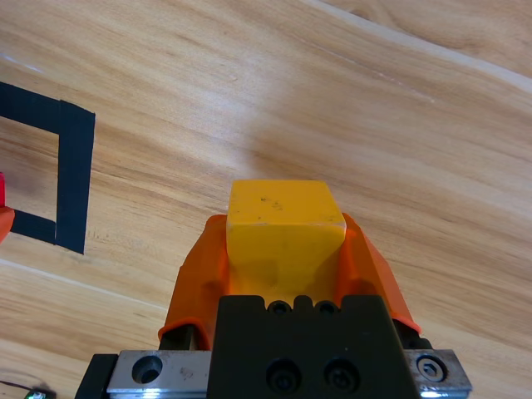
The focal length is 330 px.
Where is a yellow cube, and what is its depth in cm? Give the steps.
Location: (285, 224)
Endpoints: (227, 242), (342, 242)
Size in the image = 342 - 227 = 115 px
Real size ~ 4.1 cm
Distance = focal length * real size / size in the image = 330 * 4.1 / 115 = 11.8 cm
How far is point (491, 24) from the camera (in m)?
0.145
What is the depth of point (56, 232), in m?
0.218
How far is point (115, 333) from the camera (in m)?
0.261
